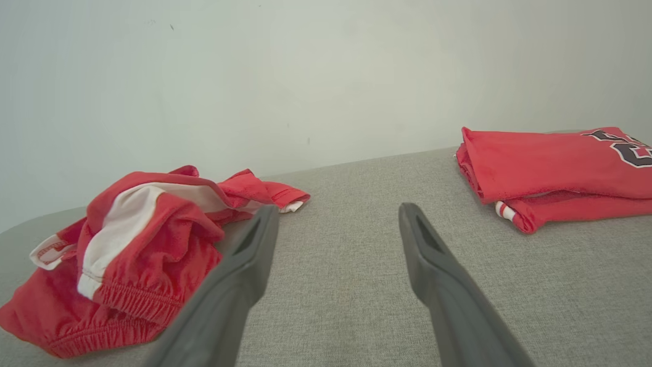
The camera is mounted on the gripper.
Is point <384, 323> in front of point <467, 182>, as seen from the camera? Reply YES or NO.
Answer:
YES
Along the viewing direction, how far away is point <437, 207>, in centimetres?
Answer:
Depth: 30.0 centimetres.
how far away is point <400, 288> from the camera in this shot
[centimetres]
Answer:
Maybe 22.0 centimetres.
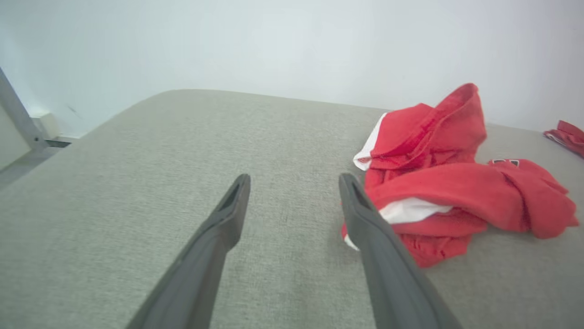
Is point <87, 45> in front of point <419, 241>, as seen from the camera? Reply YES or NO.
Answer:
NO
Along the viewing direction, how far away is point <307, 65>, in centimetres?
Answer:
Depth: 59.4 centimetres.
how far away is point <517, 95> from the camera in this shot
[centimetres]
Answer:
Maybe 59.2 centimetres.
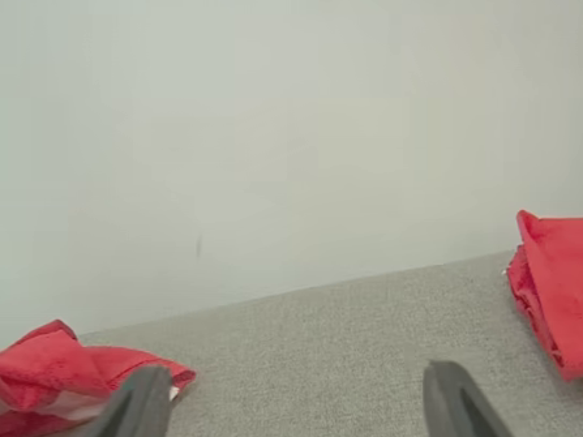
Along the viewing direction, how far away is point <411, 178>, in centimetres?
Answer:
Depth: 60.1 centimetres.
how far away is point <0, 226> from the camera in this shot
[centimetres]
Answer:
Maybe 62.9 centimetres.
